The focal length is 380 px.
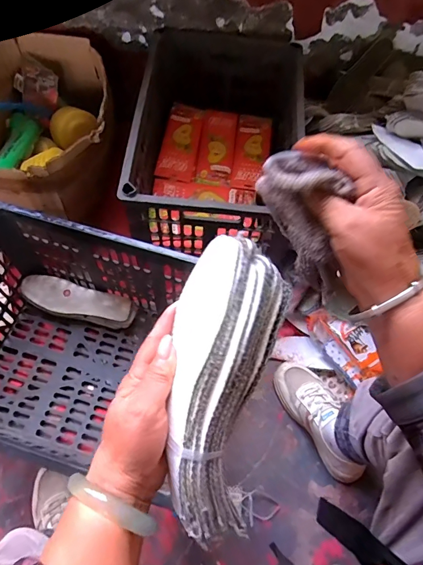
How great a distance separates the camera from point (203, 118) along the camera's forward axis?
104.2cm

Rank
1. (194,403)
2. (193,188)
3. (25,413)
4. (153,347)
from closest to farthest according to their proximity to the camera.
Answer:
(194,403), (153,347), (25,413), (193,188)

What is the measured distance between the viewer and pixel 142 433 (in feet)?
0.897

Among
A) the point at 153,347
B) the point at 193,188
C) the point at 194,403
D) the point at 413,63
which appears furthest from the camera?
the point at 413,63

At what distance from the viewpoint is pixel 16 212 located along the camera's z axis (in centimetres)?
65.3

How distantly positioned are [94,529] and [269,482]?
55.5 cm

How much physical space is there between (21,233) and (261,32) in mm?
747

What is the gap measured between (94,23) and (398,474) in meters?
1.025

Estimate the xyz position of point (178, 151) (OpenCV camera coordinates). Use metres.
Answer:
(-0.083, -0.333, 0.972)

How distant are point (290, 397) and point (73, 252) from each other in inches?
19.92

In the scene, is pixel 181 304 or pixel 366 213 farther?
pixel 181 304

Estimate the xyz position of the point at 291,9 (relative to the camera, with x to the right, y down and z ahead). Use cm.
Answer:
(18.8, -63.6, 89.3)

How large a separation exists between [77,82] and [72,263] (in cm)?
47.3

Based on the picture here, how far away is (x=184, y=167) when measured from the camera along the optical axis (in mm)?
953

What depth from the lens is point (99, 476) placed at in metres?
0.279

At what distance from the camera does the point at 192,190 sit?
922 millimetres

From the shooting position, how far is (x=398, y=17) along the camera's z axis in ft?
3.163

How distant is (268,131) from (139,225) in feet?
1.558

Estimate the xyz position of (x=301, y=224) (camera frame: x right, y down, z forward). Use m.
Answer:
(0.071, -0.046, 0.305)

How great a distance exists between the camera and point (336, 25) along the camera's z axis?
94.0 centimetres

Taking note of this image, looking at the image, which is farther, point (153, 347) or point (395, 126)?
point (395, 126)

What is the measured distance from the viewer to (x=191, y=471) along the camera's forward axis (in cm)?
27.5

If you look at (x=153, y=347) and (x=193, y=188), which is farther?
(x=193, y=188)
